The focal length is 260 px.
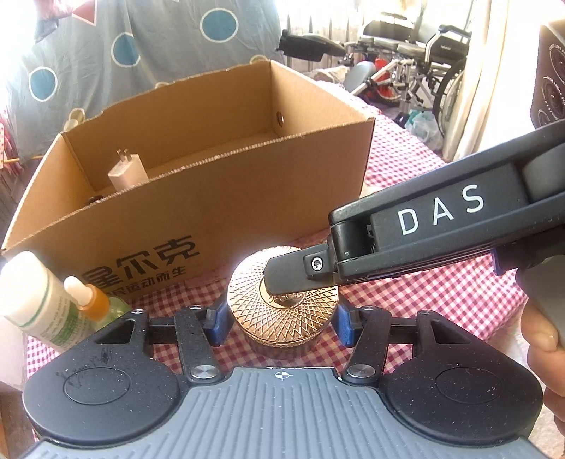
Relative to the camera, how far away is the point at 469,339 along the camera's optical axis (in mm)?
67

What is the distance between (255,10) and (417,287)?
1.532 meters

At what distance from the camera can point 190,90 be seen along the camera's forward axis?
0.282 meters

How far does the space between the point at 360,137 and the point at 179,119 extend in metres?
0.240

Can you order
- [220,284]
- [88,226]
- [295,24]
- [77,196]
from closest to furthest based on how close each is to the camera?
[88,226]
[220,284]
[77,196]
[295,24]

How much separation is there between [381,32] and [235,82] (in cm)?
134.6

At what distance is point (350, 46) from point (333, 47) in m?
0.230

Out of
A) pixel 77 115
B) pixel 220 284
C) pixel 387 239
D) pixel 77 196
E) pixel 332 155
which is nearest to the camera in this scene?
pixel 387 239

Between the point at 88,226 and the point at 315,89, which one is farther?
the point at 315,89

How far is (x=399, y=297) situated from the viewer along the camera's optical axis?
196mm

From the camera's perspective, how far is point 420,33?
1050 mm

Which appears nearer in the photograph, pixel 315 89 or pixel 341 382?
pixel 341 382

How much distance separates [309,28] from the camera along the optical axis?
1.253 metres

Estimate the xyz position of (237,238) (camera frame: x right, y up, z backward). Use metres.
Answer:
(-0.035, -0.003, -0.203)

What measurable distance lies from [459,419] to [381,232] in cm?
5.0

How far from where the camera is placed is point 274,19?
1.120 meters

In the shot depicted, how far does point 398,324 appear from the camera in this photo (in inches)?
3.53

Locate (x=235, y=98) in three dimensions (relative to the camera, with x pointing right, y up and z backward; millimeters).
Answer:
(-63, 176, -311)

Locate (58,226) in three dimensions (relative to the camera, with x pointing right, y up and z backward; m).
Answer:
(-0.144, 0.005, -0.124)

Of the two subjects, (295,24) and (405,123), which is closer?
(405,123)

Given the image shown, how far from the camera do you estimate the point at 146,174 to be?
29.1 centimetres

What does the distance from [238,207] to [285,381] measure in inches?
5.28

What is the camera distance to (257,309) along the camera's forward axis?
0.371ft
